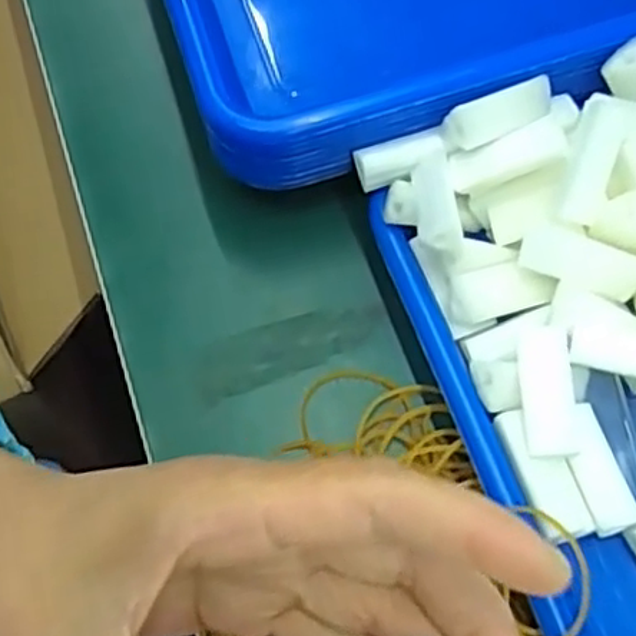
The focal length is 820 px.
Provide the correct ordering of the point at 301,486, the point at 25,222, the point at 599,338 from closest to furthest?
1. the point at 301,486
2. the point at 599,338
3. the point at 25,222

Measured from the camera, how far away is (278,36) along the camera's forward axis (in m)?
0.363

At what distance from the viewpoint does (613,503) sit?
0.302m

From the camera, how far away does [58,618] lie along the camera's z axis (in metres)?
0.187

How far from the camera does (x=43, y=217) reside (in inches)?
31.74

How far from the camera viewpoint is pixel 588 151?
0.995 feet

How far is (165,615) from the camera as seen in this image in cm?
23.7

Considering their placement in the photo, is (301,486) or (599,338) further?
(599,338)

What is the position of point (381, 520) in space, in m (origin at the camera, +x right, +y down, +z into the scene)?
(0.014, 0.043, 0.184)

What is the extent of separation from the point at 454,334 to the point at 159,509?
0.553 ft

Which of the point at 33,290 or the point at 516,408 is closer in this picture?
the point at 516,408

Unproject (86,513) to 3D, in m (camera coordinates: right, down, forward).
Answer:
(-0.055, 0.045, 0.201)

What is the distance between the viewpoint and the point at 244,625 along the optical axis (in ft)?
0.753

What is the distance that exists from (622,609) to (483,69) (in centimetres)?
20.8

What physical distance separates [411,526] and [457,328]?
157 millimetres

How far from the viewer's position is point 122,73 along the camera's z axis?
421mm

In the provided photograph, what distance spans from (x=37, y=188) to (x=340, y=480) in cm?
68.5

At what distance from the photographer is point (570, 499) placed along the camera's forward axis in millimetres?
301

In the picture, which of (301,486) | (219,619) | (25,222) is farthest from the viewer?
(25,222)

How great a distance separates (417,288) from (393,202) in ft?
0.119

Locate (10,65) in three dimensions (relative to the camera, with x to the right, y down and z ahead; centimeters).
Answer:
(-27.3, -22.5, 70.7)

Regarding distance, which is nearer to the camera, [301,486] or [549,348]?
[301,486]

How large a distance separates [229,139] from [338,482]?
180 millimetres
